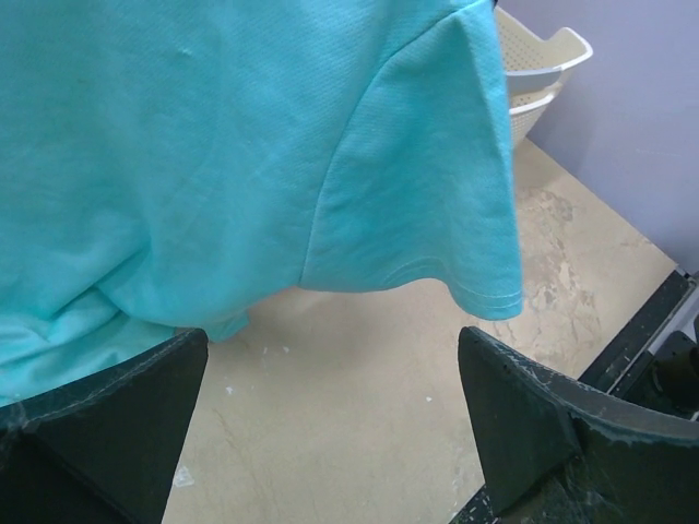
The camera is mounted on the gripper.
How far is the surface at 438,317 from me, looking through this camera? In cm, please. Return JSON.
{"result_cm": 52.8}
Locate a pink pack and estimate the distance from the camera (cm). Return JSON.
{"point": null, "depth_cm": null}
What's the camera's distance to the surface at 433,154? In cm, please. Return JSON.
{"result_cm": 18.0}
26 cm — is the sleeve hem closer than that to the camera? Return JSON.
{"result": true}
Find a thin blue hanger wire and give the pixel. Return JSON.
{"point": null}
